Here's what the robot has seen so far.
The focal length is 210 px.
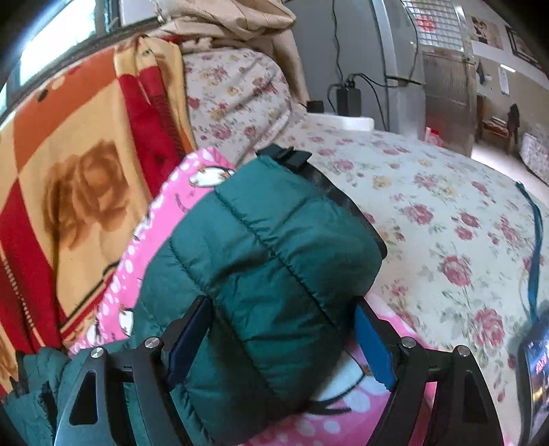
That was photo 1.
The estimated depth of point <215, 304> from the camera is 10.5 cm.
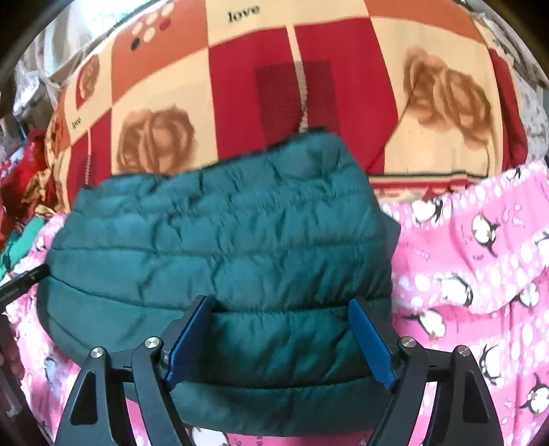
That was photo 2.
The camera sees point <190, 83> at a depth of 24.3 cm.
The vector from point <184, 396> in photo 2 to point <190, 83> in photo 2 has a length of 38.2 cm.
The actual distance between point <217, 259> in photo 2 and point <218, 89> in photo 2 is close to 26.3 cm.
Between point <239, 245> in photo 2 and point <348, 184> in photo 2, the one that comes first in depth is point <239, 245> in photo 2.
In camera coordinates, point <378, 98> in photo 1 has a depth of 50.2 cm.
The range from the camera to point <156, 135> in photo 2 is 28.2 cm.
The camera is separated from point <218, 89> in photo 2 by 24.2 cm.
